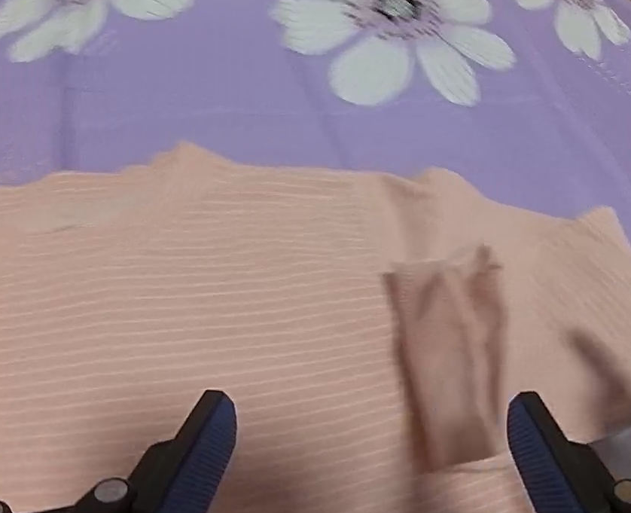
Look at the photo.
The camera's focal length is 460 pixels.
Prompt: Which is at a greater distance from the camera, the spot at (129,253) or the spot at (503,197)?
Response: spot at (503,197)

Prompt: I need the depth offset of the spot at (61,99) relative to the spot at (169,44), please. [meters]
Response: -0.047

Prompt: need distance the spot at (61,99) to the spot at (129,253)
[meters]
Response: 0.155

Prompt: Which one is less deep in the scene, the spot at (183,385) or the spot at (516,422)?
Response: spot at (516,422)

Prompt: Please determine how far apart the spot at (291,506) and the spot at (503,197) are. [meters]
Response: 0.230

